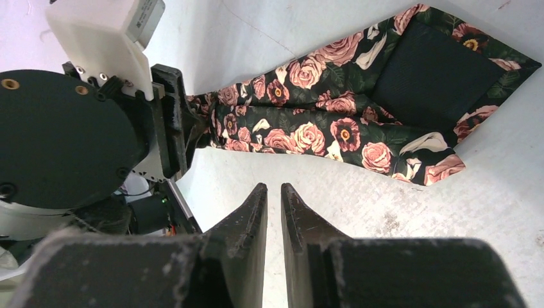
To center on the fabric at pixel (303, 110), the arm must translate right.
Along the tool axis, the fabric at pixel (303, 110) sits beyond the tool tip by 7 centimeters.
